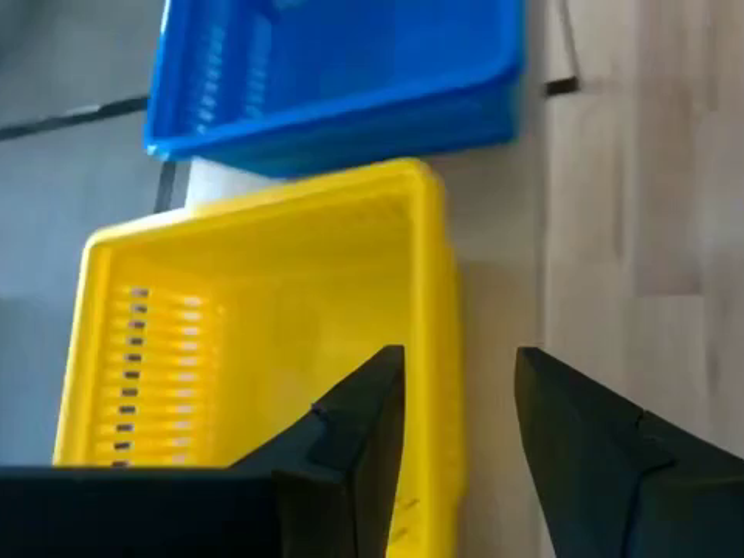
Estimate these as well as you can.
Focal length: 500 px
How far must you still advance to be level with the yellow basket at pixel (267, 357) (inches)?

4.9 inches

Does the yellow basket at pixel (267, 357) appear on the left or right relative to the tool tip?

left

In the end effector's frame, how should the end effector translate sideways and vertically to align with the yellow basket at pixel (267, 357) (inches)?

3.5 inches left, 2.5 inches down

